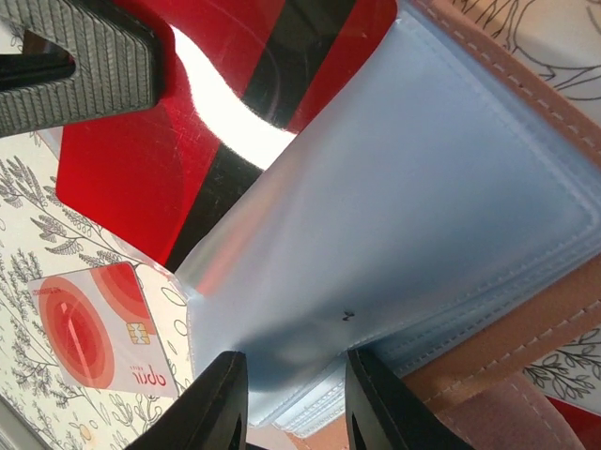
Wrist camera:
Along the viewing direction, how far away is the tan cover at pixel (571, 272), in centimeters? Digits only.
6.1
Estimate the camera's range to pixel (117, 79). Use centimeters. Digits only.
7.9
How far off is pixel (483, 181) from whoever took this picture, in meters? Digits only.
0.063
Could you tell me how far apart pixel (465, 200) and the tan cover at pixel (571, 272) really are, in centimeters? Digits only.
1.9
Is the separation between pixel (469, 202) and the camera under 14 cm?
yes
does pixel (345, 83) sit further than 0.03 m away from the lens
yes
